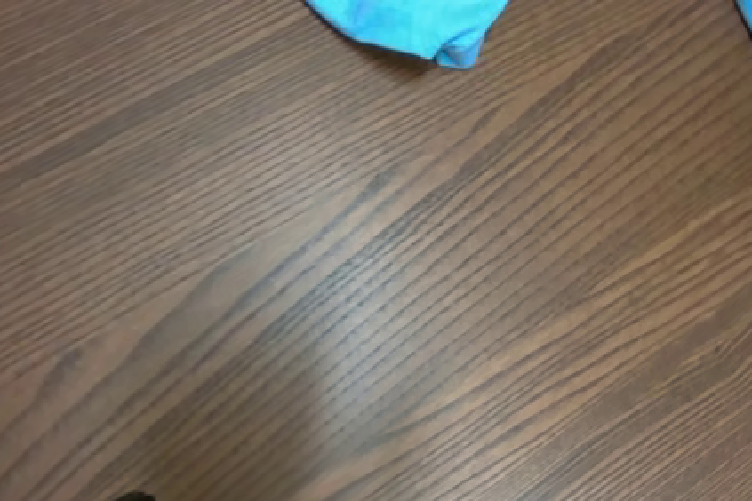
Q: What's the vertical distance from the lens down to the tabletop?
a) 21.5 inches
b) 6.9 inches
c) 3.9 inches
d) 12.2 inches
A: d) 12.2 inches
